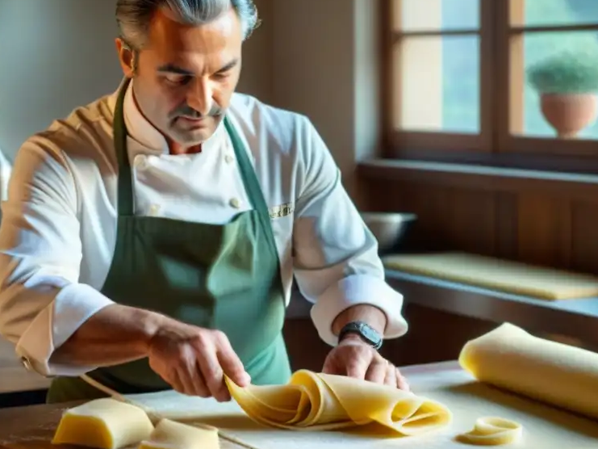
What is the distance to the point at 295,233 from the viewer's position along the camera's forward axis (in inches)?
98.8

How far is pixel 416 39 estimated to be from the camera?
4048 mm

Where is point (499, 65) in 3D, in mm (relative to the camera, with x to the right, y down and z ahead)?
(559, -444, 3720)

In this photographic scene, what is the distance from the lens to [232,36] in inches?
87.4

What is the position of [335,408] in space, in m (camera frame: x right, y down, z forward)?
(0.05, 0.26, 1.88)

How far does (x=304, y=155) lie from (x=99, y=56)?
1721 millimetres

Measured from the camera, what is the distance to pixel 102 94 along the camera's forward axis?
4.06 meters

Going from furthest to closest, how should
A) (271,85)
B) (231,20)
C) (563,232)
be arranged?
(271,85)
(563,232)
(231,20)

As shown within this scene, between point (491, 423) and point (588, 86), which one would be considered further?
point (588, 86)

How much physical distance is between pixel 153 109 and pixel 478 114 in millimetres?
1765

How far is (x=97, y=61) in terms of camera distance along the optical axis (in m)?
4.08

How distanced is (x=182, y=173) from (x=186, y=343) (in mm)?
546

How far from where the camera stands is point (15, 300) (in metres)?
2.08

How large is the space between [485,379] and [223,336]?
45cm

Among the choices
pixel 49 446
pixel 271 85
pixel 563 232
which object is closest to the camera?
pixel 49 446

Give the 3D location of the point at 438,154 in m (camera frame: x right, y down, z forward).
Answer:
(0.41, -0.21, 3.95)

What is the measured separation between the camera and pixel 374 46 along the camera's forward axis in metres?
4.07

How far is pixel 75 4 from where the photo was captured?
403 cm

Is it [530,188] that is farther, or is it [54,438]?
[530,188]

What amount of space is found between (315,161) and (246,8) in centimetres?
37

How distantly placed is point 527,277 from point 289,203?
970 mm

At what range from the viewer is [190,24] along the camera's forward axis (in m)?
2.18

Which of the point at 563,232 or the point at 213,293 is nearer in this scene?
the point at 213,293
